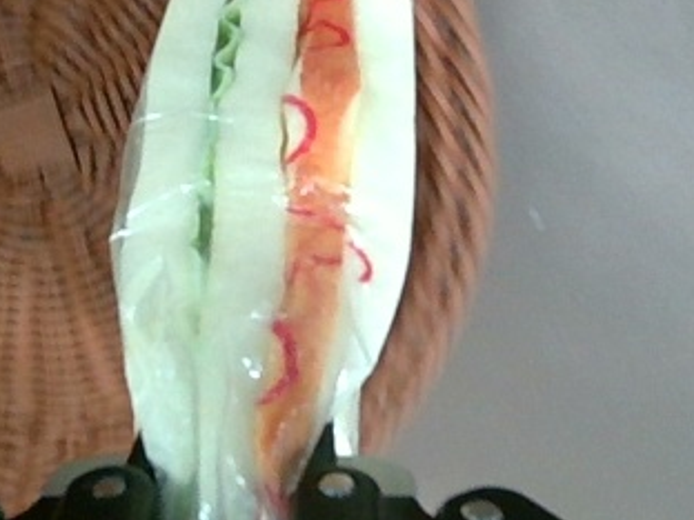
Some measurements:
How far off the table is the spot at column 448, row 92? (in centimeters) approximately 5.6 cm
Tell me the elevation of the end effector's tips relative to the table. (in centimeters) approximately 14.7 cm
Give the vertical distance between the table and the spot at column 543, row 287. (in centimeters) approximately 0.0 cm
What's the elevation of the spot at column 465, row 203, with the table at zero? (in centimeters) approximately 5.7 cm
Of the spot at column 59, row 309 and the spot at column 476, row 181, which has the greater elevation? the spot at column 476, row 181
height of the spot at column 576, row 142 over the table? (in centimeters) approximately 0.0 cm
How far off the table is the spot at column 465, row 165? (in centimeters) approximately 5.7 cm
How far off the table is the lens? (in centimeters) approximately 29.4 cm
